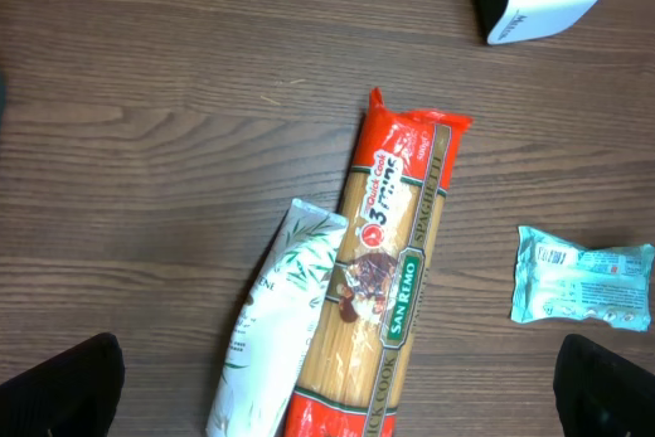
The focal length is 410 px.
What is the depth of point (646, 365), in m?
0.387
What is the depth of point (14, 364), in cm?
30.6
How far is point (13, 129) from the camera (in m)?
0.314
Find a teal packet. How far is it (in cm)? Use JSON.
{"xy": [578, 282], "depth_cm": 35.0}
